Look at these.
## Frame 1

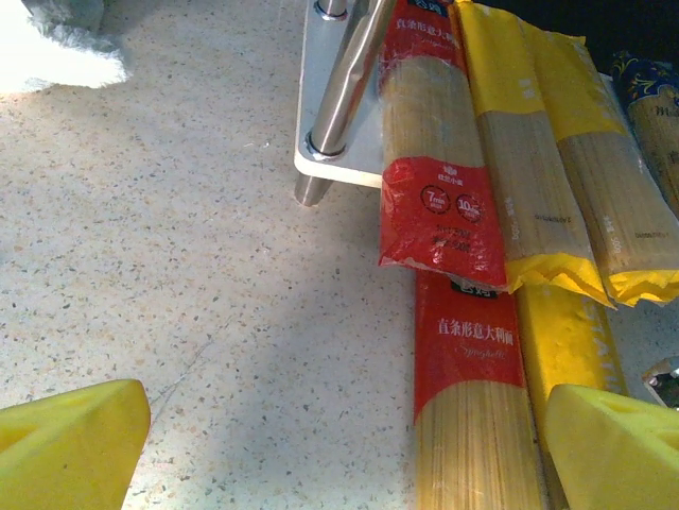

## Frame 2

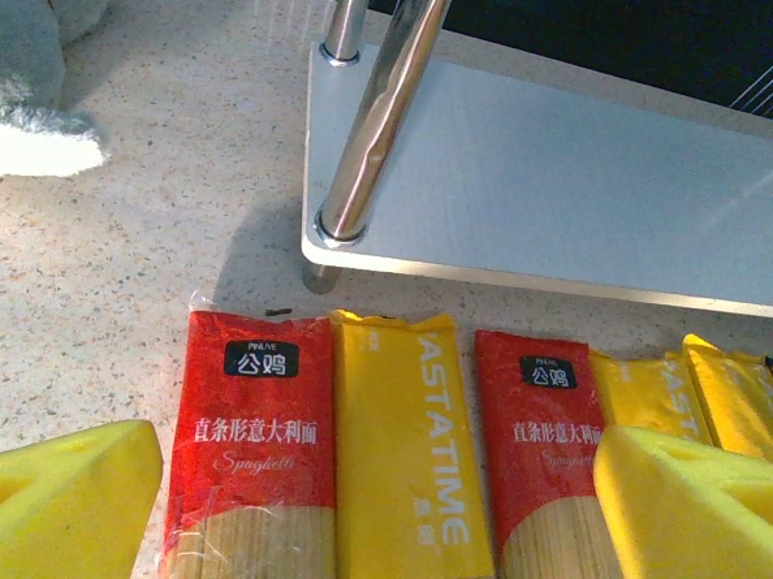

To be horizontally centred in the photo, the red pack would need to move right.
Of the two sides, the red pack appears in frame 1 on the right.
